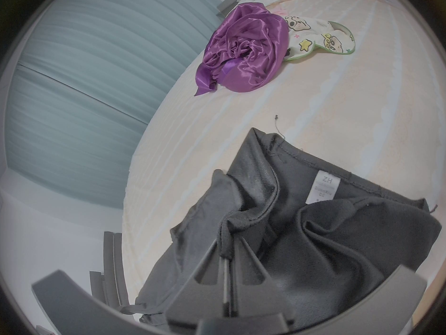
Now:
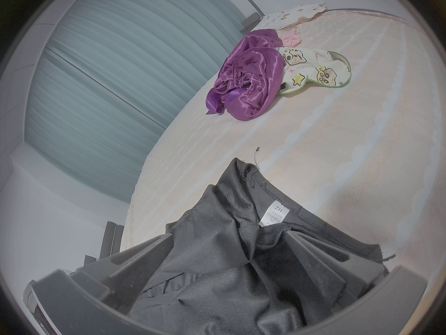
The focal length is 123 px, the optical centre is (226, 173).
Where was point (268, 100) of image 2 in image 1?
[275, 65]
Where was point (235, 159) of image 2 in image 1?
[253, 130]
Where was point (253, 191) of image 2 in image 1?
[284, 166]
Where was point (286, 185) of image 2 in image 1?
[326, 152]
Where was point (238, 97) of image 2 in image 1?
[237, 67]
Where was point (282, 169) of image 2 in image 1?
[315, 134]
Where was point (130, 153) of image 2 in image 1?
[114, 156]
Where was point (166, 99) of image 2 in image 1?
[145, 92]
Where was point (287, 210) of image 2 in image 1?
[338, 179]
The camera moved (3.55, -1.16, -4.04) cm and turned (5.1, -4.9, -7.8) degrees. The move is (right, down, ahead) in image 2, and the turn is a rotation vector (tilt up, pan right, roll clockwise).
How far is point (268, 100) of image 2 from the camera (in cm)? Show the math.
Match in image 1: (275, 65)
Lens distortion: too large to triangulate
Depth by eye: about 18.7 cm
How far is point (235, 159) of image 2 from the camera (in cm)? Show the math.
Match in image 1: (253, 130)
Lens distortion: small
Without the rotation = (253, 130) rotated by (-5.1, 4.9, 7.8) degrees = (268, 146)
Parallax in x = 268 - 235 = 33 px
Pixels from centre = 268 - 226 = 42 px
Depth = (focal length * move right - pixels from centre * move ahead) / parallax = (123 * 3.55 - 42 * (-4.04)) / 33 = (436.65 - (-169.68)) / 33 = 606.33 / 33 = 18.4 cm
